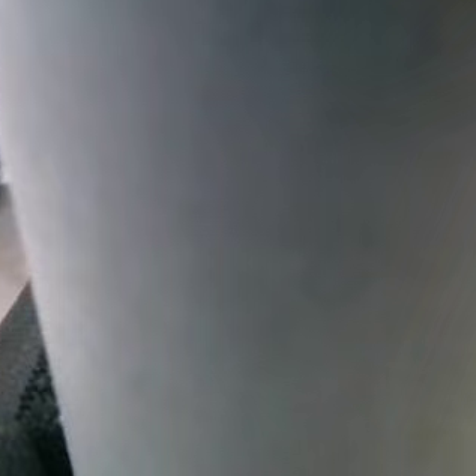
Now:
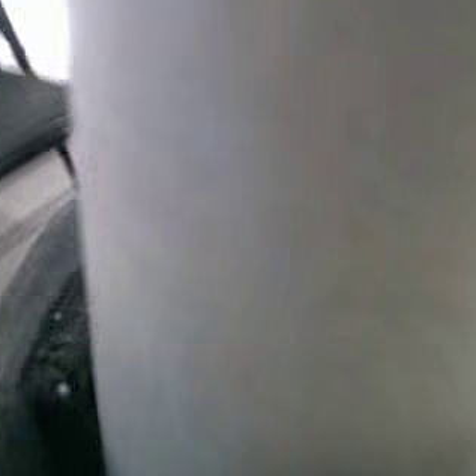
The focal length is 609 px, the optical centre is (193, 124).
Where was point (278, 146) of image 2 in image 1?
out of view
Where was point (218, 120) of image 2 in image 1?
out of view
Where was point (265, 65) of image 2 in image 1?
out of view
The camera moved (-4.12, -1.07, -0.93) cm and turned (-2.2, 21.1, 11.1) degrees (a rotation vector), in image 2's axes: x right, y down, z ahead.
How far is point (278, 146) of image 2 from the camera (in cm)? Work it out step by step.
In image 1: out of view, so can't triangulate
Depth by eye ~ 5.4 cm
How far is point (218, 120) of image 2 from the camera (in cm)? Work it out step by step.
In image 1: out of view, so can't triangulate
Depth by eye ~ 5.5 cm
